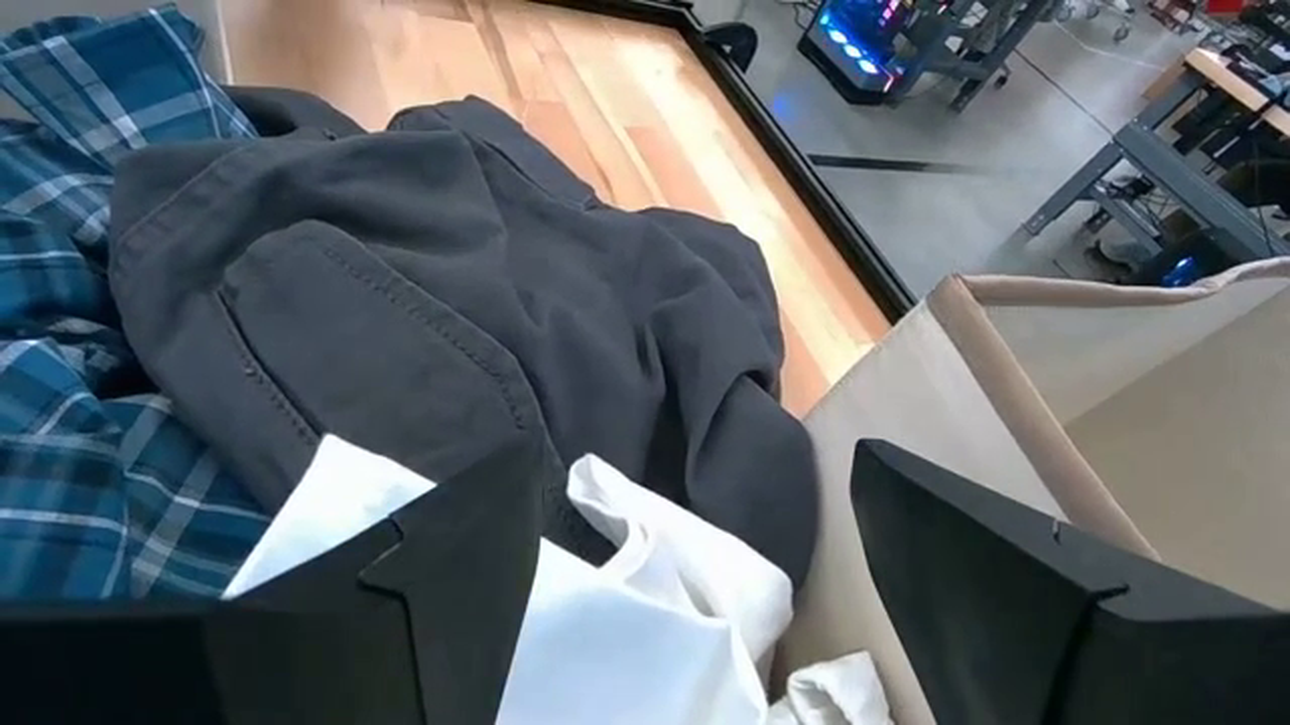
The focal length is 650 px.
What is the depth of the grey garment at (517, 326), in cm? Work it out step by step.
Actual size ≈ 20.6 cm
Edges: (112, 261), (777, 369)
Apparent size = √((777 - 112)² + (369 - 261)²) = 674 px
Distance from the camera = focal length × actual size / apparent size = 650 × 20.6 / 674 = 19.9 cm
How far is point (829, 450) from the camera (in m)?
0.20
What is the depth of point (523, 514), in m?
0.09
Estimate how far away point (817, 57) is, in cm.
284.6
